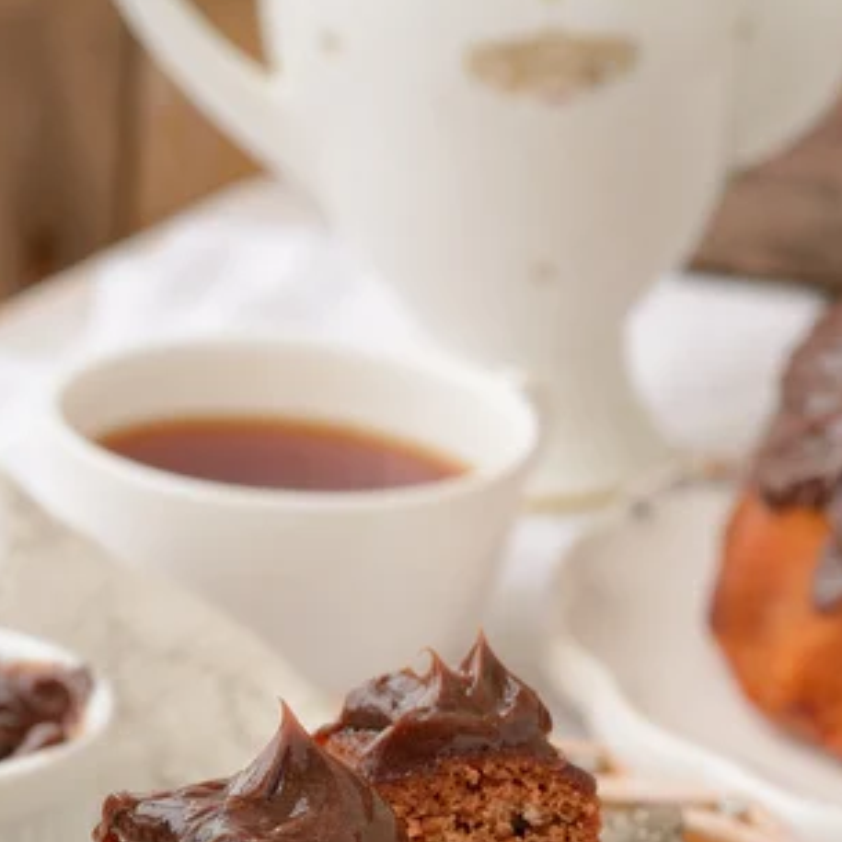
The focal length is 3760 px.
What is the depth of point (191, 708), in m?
0.729
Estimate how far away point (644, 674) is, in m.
0.849
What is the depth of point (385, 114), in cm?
89.7
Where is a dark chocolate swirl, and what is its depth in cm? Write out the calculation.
Position in the image: (269, 826)
Edge pixels: (103, 821), (396, 829)
Size in the image = √((396 − 103)² + (829 − 821)²) = 293 px
Actual size ≈ 4.2 cm
Distance from the camera = focal length × actual size / size in the image = 3760 × 4.2 / 293 = 53.9 cm
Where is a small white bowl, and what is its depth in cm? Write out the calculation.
Position in the image: (282, 536)
Edge pixels: (34, 437), (503, 542)
Size in the image = √((503 − 34)² + (542 − 437)²) = 481 px
Actual size ≈ 10.1 cm
Distance from the camera = focal length × actual size / size in the image = 3760 × 10.1 / 481 = 79.0 cm
